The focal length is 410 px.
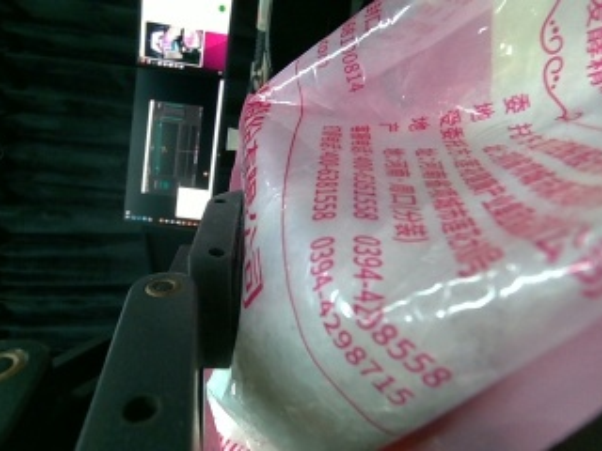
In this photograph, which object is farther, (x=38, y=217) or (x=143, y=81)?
(x=38, y=217)

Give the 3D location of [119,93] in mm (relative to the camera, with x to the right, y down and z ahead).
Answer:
(-872, -636, 1886)

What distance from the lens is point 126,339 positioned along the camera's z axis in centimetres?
6.4

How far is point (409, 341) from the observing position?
0.065 metres

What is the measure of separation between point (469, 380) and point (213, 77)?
1.609m

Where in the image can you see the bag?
(456,233)

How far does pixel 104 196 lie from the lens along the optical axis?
6.374 feet

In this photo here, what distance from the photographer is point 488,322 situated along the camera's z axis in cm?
6.4

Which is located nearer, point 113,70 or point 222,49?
point 222,49

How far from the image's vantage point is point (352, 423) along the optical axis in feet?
0.228

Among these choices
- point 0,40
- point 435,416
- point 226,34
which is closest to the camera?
point 435,416

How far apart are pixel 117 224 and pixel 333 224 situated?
2098 mm

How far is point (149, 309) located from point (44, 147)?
2.243 m

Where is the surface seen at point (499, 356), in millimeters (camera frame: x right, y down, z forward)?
(30, 20, 63)

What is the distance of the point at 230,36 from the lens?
1492 mm

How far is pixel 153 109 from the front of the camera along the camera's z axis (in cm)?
152.9

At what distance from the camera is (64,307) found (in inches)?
79.97
